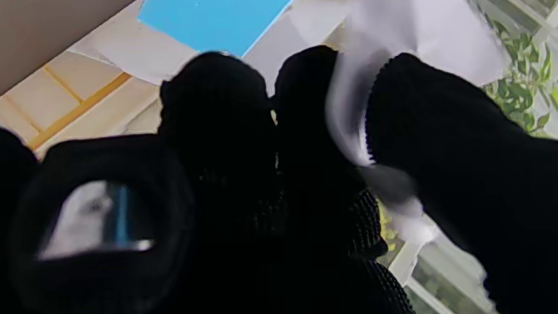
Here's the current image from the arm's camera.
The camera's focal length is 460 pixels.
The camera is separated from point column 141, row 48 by 52.8 cm.
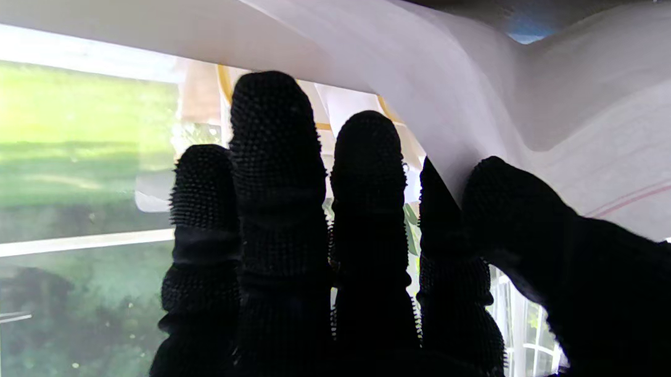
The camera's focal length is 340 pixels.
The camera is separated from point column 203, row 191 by 9.3 cm.
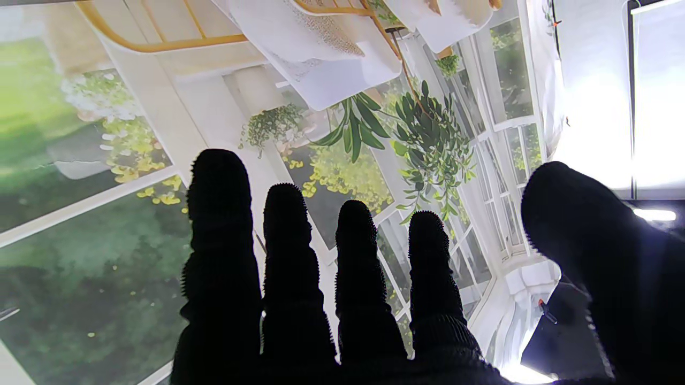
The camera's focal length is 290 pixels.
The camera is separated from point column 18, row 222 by 28.7 cm.
